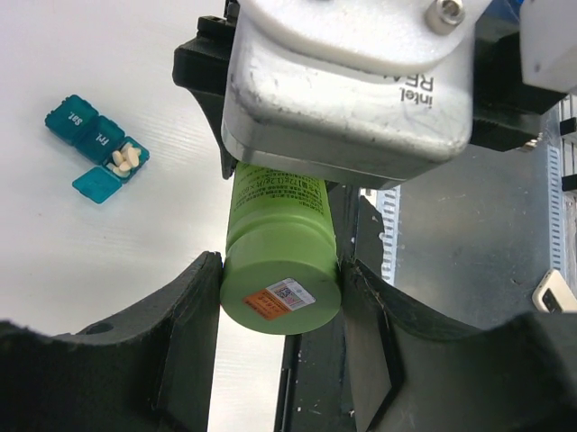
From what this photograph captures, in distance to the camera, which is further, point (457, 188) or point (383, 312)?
point (457, 188)

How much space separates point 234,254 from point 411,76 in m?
0.099

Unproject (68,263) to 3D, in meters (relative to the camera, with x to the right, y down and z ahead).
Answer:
(-0.201, 0.042, 0.320)

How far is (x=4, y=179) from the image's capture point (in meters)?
0.309

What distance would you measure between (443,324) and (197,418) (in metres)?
0.071

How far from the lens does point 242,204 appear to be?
0.157 meters

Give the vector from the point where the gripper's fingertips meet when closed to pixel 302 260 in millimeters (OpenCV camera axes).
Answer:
(8, -3, -22)

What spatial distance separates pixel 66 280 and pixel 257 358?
20.3cm

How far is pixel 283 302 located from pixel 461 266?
459 mm

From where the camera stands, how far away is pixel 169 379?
2.90 inches

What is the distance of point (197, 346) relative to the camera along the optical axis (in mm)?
98

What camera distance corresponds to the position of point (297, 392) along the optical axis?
1.287ft

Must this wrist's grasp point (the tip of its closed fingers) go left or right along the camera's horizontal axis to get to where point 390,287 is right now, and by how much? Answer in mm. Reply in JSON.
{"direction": "right", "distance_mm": 33}

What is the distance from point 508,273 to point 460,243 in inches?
4.54

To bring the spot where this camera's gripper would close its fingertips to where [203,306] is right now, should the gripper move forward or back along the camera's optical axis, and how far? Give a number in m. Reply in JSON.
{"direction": "back", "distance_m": 0.046}

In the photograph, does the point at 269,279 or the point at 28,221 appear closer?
the point at 269,279

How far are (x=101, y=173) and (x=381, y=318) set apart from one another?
311 millimetres

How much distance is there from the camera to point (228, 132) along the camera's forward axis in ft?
0.213

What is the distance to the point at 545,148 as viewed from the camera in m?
0.649

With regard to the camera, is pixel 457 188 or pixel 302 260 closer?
pixel 302 260

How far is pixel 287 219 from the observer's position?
5.59 inches

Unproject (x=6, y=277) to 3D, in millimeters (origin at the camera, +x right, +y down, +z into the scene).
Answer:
(-242, 51, 300)

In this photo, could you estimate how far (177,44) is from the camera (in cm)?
39.0

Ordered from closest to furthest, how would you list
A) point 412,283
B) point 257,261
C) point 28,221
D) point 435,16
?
point 435,16 → point 257,261 → point 28,221 → point 412,283

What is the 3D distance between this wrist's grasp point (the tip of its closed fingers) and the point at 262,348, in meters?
0.267

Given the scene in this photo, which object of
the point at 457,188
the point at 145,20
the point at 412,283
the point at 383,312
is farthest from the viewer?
the point at 457,188

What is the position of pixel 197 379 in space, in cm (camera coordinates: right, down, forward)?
(-2.5, 4.4, 9.7)
